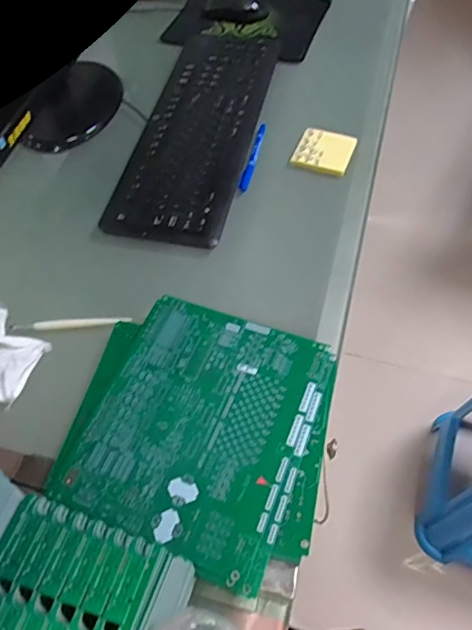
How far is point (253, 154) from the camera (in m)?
0.72
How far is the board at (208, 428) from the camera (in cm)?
50.4
